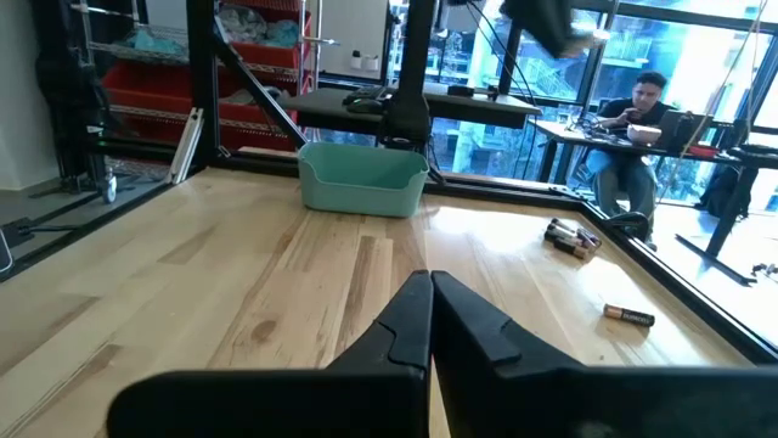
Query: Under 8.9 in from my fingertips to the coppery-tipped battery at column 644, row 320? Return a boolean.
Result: false
